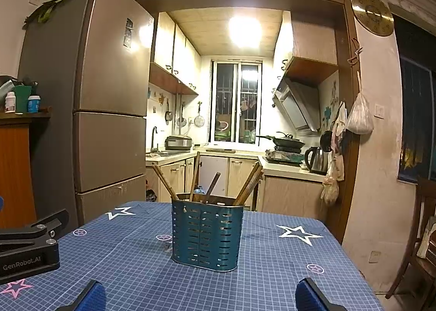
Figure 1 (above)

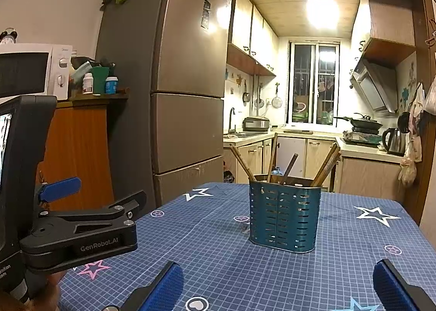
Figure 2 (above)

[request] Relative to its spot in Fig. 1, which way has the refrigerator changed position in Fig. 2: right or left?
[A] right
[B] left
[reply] A
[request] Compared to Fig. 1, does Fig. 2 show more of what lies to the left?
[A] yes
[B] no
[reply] A
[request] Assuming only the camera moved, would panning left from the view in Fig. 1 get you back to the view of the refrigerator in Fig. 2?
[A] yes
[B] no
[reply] A
